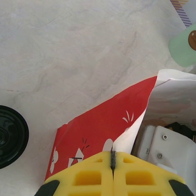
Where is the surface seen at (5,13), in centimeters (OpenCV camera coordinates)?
(-17.5, -16.1, 34.0)

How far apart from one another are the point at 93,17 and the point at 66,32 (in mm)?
90

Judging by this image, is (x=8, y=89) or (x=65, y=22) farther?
(x=65, y=22)

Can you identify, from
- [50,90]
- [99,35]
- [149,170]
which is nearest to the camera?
[149,170]

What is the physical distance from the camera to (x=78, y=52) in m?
0.38

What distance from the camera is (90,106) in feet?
1.18

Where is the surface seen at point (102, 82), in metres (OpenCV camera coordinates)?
(0.010, -0.035, 0.386)

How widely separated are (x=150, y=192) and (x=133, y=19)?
0.50 metres

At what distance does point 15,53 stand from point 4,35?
0.04 m

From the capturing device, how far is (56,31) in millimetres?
374

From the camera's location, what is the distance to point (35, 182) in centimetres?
28.7

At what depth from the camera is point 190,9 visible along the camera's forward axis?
615mm

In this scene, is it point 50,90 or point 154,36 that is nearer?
point 50,90

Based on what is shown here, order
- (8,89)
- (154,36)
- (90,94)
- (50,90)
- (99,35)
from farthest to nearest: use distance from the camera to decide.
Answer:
(154,36) → (99,35) → (90,94) → (50,90) → (8,89)

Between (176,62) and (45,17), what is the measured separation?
1.256 feet

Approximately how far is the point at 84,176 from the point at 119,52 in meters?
0.39

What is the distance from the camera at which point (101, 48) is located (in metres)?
0.41

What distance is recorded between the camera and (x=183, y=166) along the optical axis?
16.6 centimetres

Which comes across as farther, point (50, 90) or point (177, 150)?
point (50, 90)

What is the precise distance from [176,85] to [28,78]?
10.44 inches

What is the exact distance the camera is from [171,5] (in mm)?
585

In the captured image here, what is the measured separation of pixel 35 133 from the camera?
0.31 metres

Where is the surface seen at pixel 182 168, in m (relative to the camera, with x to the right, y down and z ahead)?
(0.084, 0.070, 0.165)
